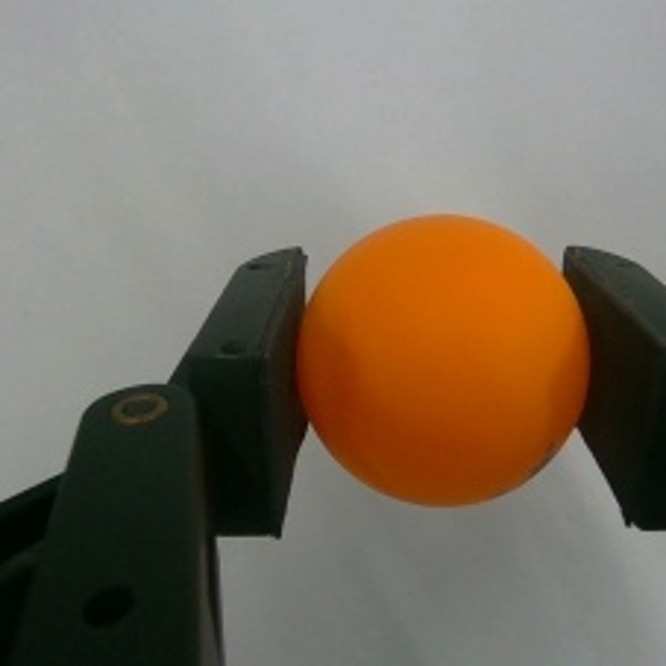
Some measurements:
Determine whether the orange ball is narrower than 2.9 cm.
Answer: Nope
